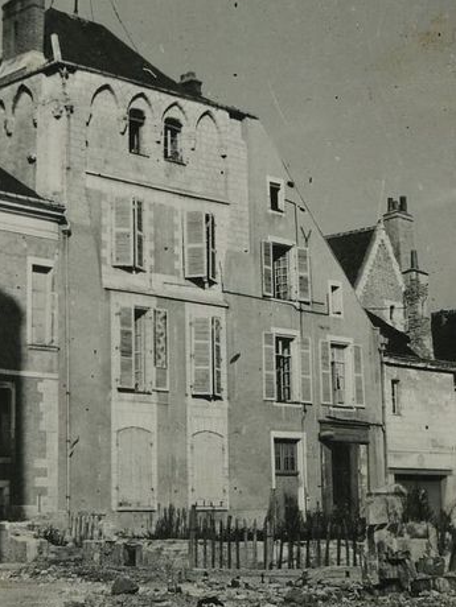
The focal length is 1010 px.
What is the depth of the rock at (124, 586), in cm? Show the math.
Edges: (110, 588), (138, 588)
Actual size ≈ 36.6 cm
Apparent size = 138 - 110 = 28 px
Depth = focal length × actual size / apparent size = 1010 × 36.6 / 28 = 1320.2 cm
